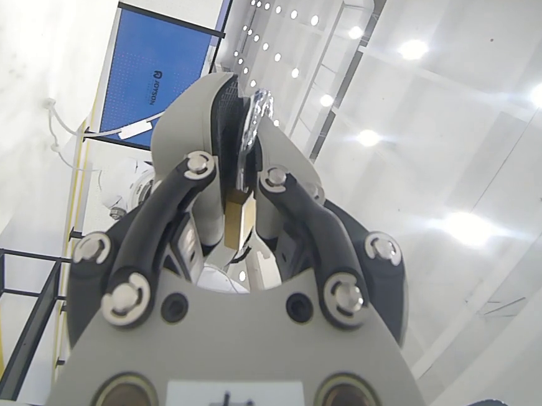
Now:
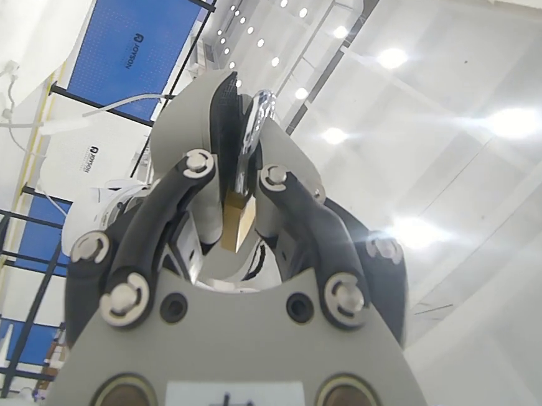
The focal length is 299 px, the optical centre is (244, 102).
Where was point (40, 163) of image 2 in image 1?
[84, 207]
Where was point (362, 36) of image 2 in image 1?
[378, 33]
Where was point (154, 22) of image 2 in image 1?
[170, 57]
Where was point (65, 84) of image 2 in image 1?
[96, 129]
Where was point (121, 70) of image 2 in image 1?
[146, 107]
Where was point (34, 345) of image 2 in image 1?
hidden
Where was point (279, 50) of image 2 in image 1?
[297, 61]
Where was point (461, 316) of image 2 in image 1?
[535, 309]
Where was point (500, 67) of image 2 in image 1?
[528, 39]
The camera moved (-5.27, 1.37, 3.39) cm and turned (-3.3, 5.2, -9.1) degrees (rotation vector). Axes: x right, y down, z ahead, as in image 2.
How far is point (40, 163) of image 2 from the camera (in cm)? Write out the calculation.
Match in image 1: (84, 207)
Lens distortion: too large to triangulate
Estimated depth ≈ 341.2 cm
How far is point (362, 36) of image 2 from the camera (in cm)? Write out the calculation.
Match in image 1: (378, 33)
Lens distortion: small
With the camera's turn undone = (378, 33) rotated by (3.3, -5.2, 9.1) degrees = (358, 37)
Disparity in x = 358 − 362 = -4 px, too small to triangulate
Estimated depth ≈ 559.4 cm
